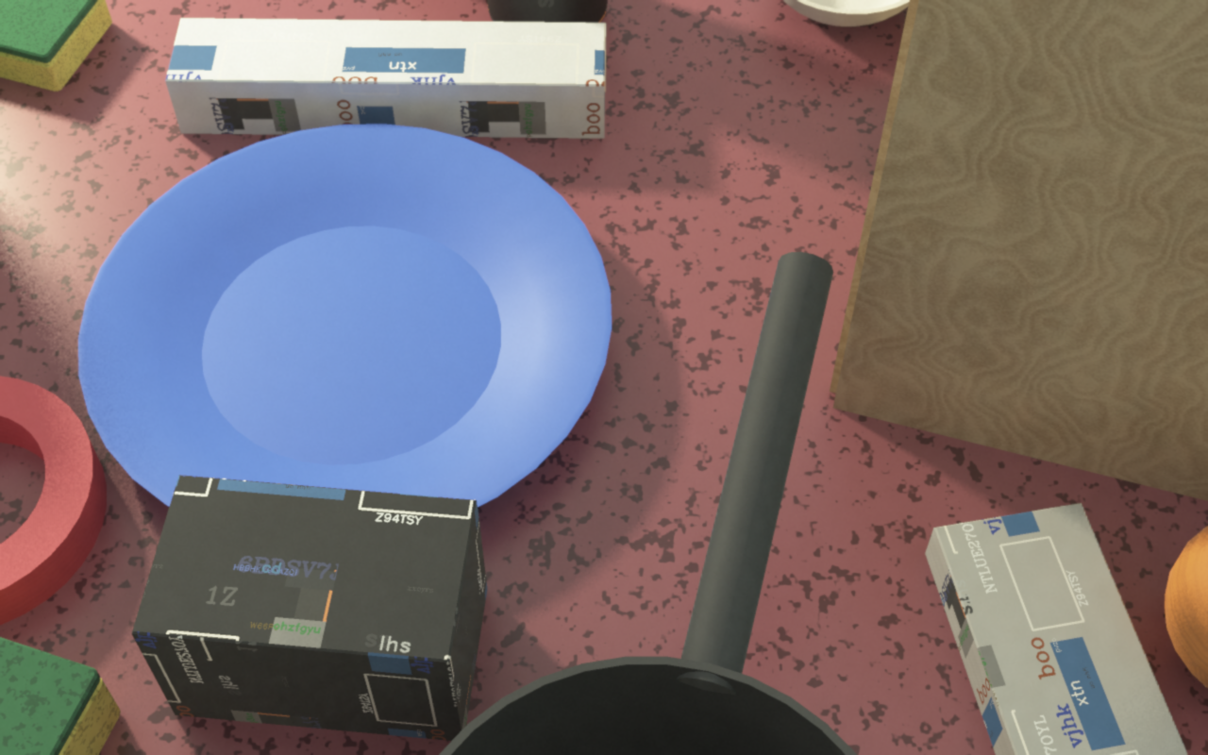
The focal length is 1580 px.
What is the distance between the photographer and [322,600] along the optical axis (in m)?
0.581

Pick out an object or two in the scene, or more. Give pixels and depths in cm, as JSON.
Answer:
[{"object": "plate", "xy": [347, 319], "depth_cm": 74.4}]

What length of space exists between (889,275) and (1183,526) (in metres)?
0.178

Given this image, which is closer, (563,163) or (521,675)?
(521,675)

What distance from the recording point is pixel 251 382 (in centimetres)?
72.3

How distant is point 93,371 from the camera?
0.705 m

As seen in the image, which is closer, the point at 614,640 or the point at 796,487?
the point at 614,640

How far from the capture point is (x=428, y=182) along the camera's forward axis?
78.2 cm

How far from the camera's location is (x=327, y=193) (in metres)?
0.782

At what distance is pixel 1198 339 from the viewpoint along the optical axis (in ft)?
2.014

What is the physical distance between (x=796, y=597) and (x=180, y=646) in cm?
25.1

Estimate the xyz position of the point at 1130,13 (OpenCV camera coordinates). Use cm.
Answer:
(16.8, -11.6, 50.5)

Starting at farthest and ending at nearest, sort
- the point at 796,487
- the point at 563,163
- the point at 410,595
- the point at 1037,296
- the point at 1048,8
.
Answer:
the point at 563,163 → the point at 796,487 → the point at 1037,296 → the point at 410,595 → the point at 1048,8

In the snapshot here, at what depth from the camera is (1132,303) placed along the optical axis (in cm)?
60.9

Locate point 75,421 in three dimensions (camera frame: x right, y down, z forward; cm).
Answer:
(-22.9, 1.9, 68.6)

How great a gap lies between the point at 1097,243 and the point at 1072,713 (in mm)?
180

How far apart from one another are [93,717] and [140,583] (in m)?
0.073

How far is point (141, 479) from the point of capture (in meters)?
0.671
